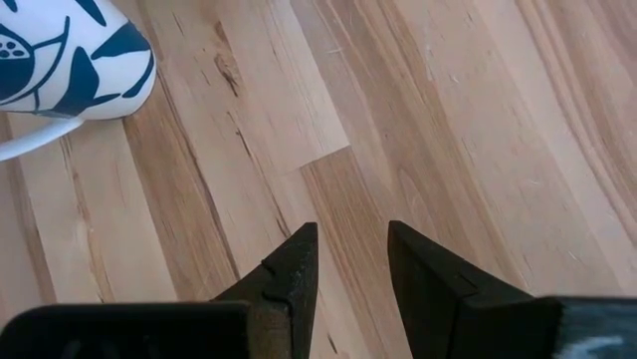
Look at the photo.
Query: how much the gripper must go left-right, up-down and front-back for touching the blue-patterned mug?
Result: 5 inches to the left, then 2 inches up, then 3 inches forward.
